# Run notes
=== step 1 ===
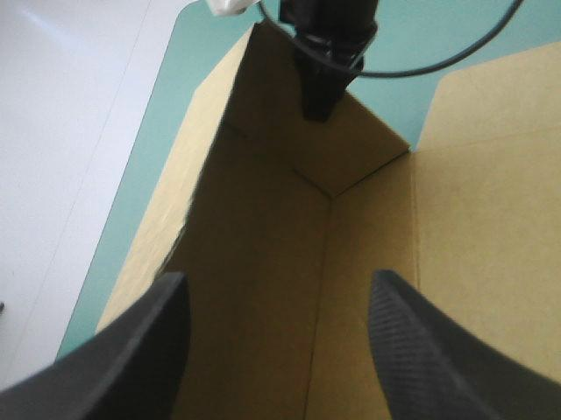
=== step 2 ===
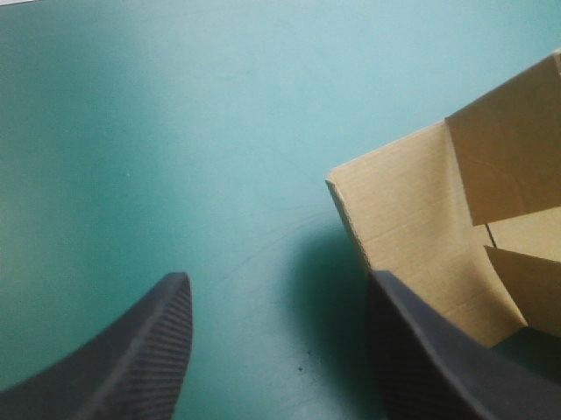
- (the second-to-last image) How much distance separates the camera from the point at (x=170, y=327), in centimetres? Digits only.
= 10.1
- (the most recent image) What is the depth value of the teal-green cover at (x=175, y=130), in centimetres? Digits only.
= 41.0
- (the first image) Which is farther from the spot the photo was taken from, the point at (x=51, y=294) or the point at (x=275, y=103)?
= point at (x=51, y=294)
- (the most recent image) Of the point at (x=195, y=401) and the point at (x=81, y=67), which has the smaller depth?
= point at (x=195, y=401)
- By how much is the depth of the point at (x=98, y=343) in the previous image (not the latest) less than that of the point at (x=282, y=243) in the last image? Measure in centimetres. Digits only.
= 28.8
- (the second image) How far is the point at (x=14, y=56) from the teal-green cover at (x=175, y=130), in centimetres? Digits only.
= 18.2
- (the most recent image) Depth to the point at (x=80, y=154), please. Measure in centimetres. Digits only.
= 39.0
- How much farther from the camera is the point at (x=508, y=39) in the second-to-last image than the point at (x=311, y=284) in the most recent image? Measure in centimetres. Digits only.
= 5.8
